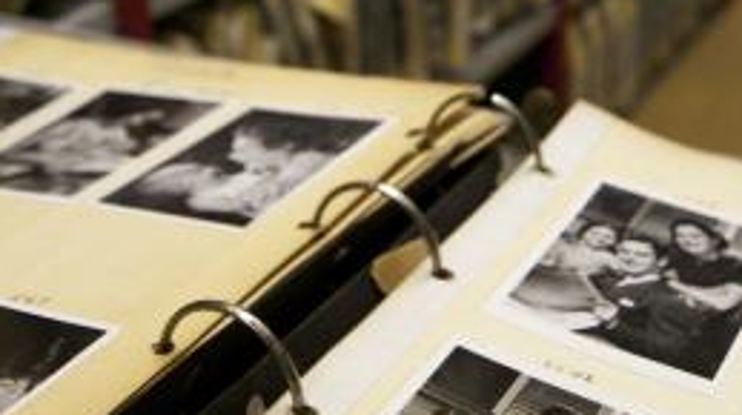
wondering how long the couple photograph @ (244, 167) is
(1) 3.6 cm
(2) 0.9 cm
(3) 7.2 cm
(4) 1.8 cm
3
From where the camera stands, is the binder ring @ (256, 330) or the couple photograph @ (244, 167) closer?
(1) the binder ring
(2) the couple photograph
1
